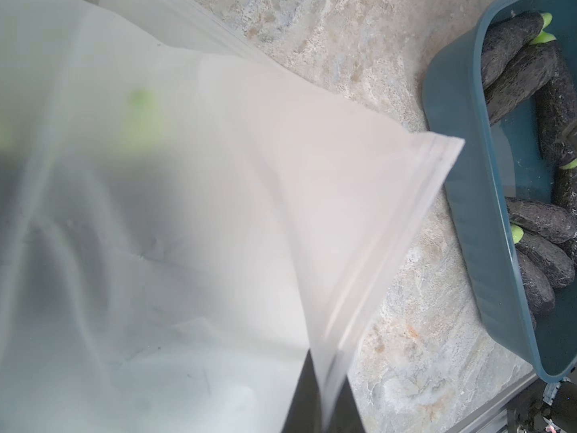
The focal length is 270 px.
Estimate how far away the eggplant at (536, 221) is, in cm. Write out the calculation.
Physical size ≈ 3.5 cm
Edge pixels: (532, 231), (545, 203)
Size in the image = √((545 − 532)² + (231 − 203)²) = 31 px
Depth = focal length × physical size / size in the image = 270 × 3.5 / 31 = 30.5 cm
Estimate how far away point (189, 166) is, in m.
0.167
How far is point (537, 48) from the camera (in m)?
0.303
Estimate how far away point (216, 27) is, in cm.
17.3
